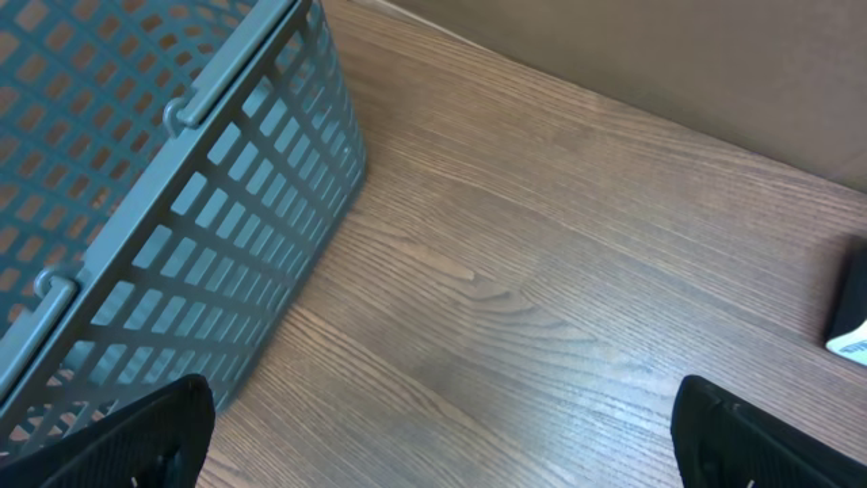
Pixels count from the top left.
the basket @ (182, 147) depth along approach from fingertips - 150 mm
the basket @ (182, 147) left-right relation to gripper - left
